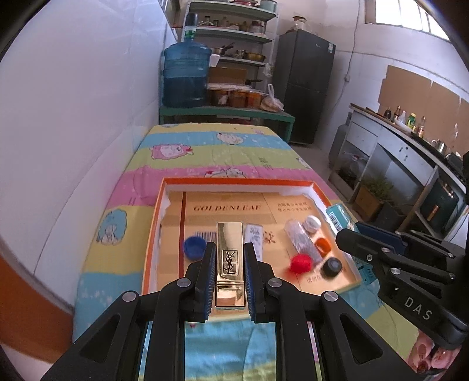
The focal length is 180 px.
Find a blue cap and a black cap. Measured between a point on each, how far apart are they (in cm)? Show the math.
Blue cap: at (194, 245), depth ≈ 22.3 cm
Black cap: at (333, 266), depth ≈ 22.0 cm
Offset across the image ≈ 19.8 cm
Depth offset = 22.3 - 22.0 = 0.3 cm
Total distance = sqrt(offset across the image^2 + depth offset^2) = sqrt(19.8^2 + 0.3^2) = 19.8 cm
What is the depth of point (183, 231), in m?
0.251
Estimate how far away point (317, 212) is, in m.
0.326
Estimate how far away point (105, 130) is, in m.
0.269
